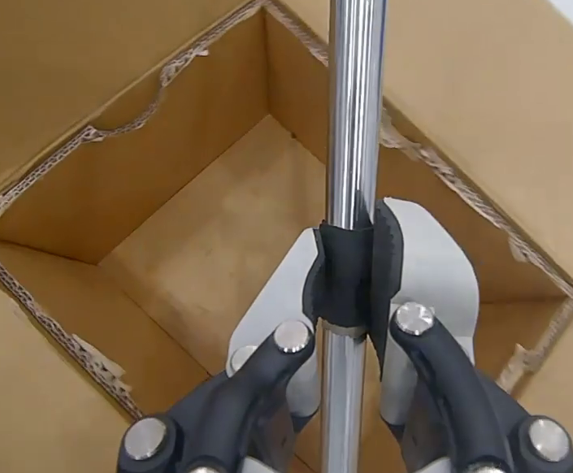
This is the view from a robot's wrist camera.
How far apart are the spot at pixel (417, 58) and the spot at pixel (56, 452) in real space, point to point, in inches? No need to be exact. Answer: Just about 12 in.
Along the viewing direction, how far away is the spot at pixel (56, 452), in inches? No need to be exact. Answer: Estimated at 8 in.
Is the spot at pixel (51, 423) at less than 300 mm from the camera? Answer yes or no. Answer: yes
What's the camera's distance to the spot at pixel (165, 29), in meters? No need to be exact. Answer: That's 0.25 m.
